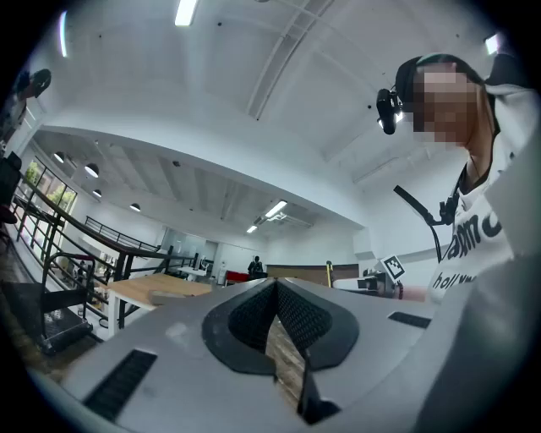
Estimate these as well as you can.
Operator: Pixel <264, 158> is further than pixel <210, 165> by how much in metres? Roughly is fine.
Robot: 0.3 m
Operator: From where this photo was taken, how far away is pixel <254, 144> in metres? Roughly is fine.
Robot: 1.7 m
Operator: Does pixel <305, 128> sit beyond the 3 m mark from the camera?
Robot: No
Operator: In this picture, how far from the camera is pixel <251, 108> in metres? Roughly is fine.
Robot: 1.8 m
